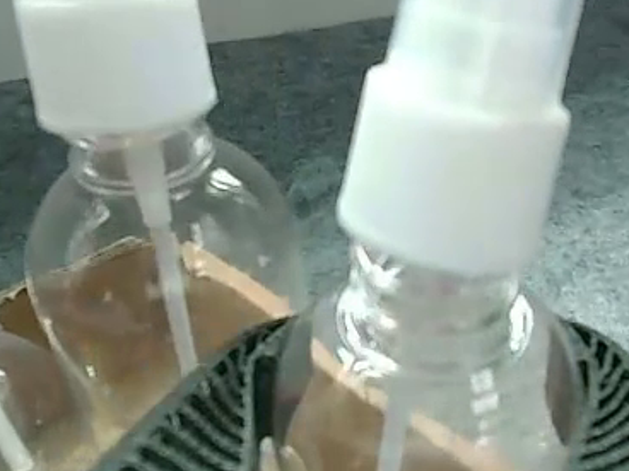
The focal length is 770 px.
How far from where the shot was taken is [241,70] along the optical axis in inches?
13.33

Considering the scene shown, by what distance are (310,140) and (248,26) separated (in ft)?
0.288

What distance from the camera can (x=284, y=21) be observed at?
36.1cm

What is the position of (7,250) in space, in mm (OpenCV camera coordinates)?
(-94, 4, 257)

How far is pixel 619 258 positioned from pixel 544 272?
27 millimetres

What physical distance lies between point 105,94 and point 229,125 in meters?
0.205

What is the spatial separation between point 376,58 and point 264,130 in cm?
7.4

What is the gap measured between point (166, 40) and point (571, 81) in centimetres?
26.7

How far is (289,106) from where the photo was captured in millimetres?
318

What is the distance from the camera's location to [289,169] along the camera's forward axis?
11.22 inches

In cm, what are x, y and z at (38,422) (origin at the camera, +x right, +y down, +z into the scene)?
(-4.9, 3.4, 15.1)

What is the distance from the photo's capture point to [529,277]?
24.0 centimetres

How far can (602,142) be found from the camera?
0.294 meters

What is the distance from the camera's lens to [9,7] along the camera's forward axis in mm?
317

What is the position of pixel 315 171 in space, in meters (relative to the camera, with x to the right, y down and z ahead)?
(0.000, -0.023, 0.284)

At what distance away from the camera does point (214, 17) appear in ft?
1.145

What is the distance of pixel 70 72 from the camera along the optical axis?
103mm
